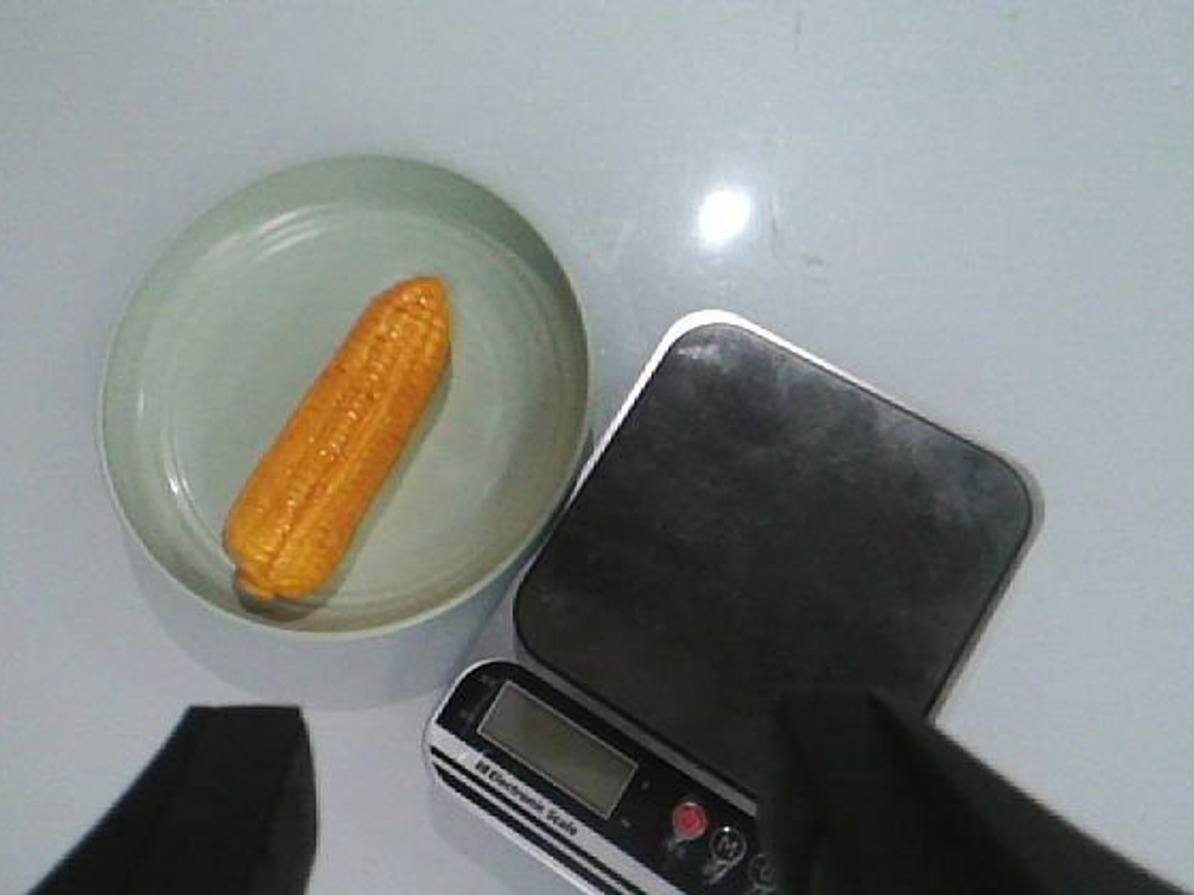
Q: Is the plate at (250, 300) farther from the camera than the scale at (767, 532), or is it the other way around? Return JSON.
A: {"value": "plate"}
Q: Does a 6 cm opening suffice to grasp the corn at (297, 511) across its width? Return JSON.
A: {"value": true}
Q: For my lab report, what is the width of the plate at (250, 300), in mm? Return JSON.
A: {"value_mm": 194}
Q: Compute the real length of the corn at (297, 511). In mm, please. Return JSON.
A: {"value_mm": 136}
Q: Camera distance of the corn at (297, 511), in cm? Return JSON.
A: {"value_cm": 37.9}
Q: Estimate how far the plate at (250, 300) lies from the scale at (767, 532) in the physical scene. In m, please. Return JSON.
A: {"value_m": 0.234}
